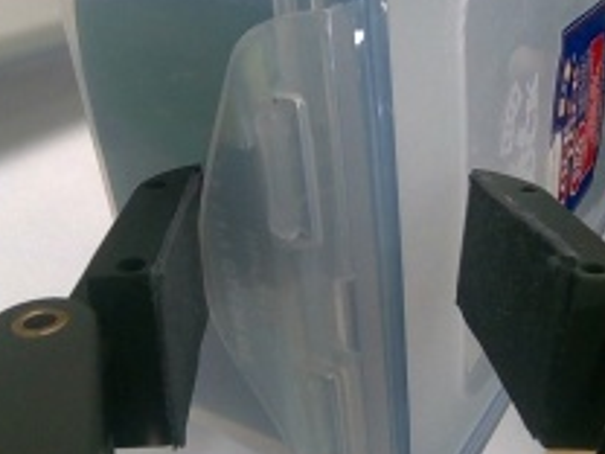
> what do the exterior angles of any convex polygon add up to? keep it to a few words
360 degrees
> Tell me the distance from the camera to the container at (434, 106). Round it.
It's about 13 centimeters away.
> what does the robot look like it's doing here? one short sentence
It seems to be lining up its gripper to grasp a clear plastic container.
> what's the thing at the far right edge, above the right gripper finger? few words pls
blue and red label
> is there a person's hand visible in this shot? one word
No
